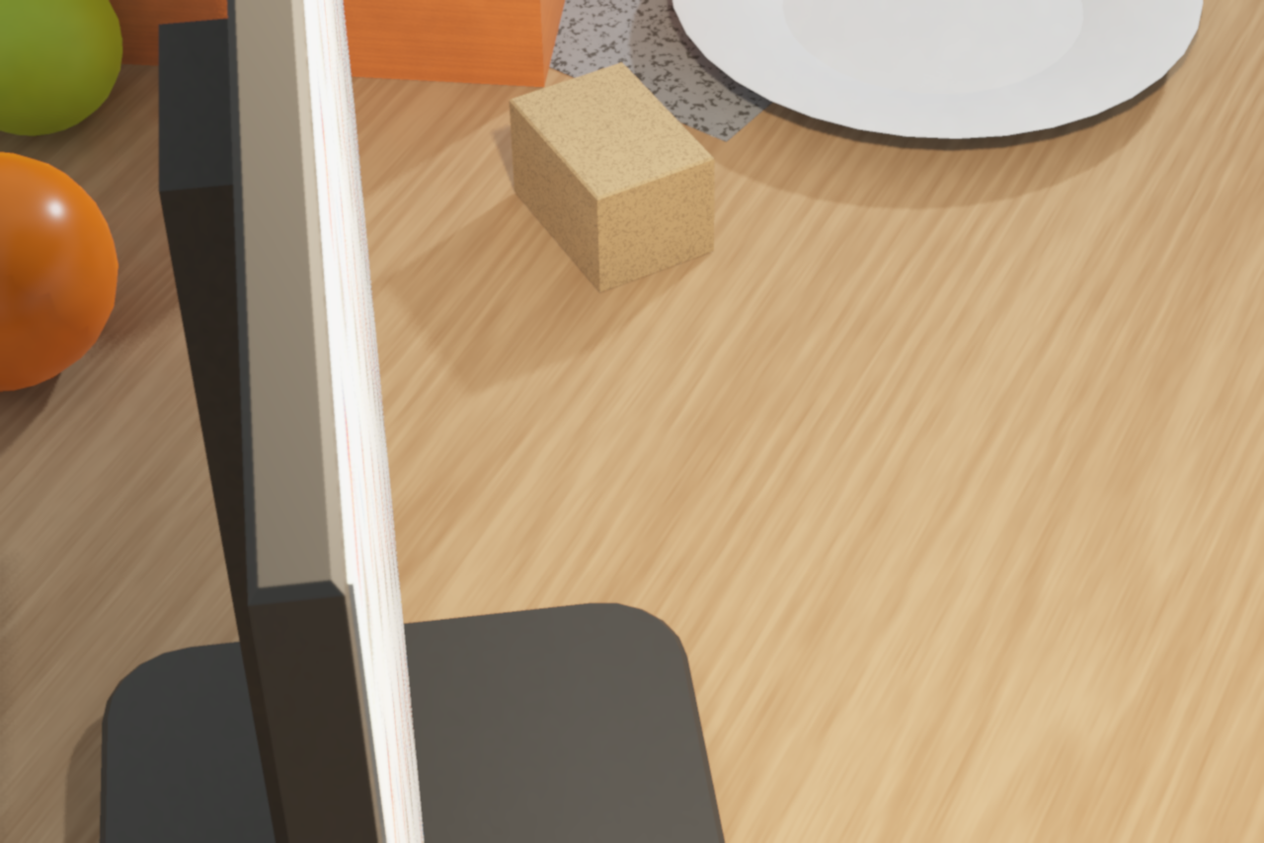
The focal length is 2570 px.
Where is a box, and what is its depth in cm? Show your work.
Location: (612, 176)
Edge pixels: (579, 77), (650, 273)
Size in pixels = sqrt((650 - 579)**2 + (273 - 77)**2) = 208 px
Actual size ~ 7.6 cm
Depth = focal length * actual size / size in pixels = 2570 * 7.6 / 208 = 93.9 cm
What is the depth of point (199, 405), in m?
0.512
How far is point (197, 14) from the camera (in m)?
0.969
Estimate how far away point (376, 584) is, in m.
0.333
